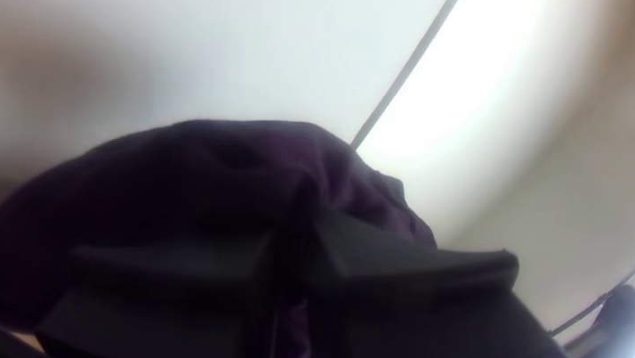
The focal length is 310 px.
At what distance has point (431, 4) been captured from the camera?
0.397 meters

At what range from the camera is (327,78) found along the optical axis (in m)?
0.456

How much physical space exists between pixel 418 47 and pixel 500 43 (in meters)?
0.213

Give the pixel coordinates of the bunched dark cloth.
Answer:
(206,162)

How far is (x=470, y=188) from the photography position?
3.089ft

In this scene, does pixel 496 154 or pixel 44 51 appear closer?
pixel 44 51

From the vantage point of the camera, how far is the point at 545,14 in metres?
0.458

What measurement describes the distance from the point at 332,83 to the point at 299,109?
7.0 centimetres

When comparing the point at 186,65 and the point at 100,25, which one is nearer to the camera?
the point at 100,25

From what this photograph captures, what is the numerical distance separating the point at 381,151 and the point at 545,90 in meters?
0.555

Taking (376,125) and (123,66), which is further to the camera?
(376,125)

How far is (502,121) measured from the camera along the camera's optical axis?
0.703 metres

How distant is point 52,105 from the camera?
32.9 centimetres

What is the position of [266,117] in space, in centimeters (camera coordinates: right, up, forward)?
(-8.3, 9.8, 48.3)

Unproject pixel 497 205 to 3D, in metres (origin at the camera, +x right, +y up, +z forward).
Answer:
(0.771, -0.141, 1.149)

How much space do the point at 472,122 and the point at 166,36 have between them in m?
0.663

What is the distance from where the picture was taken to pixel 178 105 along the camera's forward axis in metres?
0.413

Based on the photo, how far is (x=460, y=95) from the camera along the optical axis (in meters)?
0.575
